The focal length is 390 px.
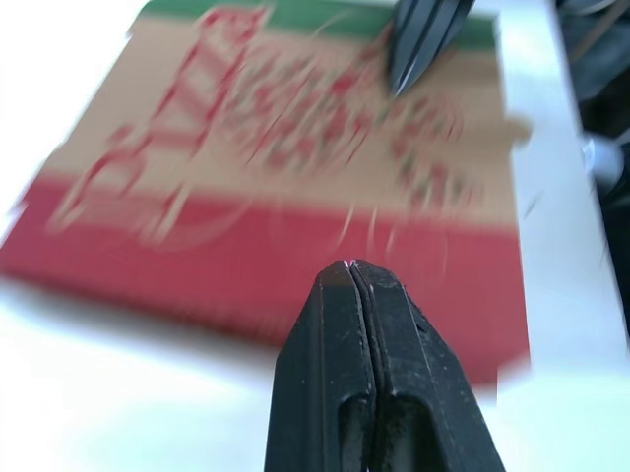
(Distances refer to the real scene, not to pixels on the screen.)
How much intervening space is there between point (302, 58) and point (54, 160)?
0.415ft

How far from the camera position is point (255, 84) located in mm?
196

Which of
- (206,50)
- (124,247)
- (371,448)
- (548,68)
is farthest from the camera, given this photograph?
(548,68)

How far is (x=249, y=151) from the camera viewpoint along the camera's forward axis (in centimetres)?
17.3

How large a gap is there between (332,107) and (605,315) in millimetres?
182

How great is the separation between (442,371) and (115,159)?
0.162 m

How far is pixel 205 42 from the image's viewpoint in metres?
0.211

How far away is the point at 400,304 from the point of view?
2.78 inches

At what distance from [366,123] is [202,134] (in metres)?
0.075

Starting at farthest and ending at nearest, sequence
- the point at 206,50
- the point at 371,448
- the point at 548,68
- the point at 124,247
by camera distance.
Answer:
the point at 548,68 > the point at 206,50 > the point at 124,247 > the point at 371,448

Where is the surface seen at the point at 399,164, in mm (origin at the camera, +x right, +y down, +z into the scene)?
(34, -30, 165)

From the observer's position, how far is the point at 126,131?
178 millimetres

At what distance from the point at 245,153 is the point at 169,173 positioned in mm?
33

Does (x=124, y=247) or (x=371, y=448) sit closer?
(x=371, y=448)

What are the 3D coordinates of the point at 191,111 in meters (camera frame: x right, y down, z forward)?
(-0.060, -0.058, 0.186)

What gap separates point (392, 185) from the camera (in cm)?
15.6

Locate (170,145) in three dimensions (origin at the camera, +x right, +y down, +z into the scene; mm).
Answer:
(-66, -40, 175)

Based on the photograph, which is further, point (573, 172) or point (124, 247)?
point (573, 172)

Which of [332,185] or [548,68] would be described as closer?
[332,185]

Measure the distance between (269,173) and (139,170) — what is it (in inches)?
2.19

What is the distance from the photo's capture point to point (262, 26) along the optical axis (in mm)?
216

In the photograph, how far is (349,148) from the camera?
172 millimetres

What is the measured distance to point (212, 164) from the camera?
169 millimetres
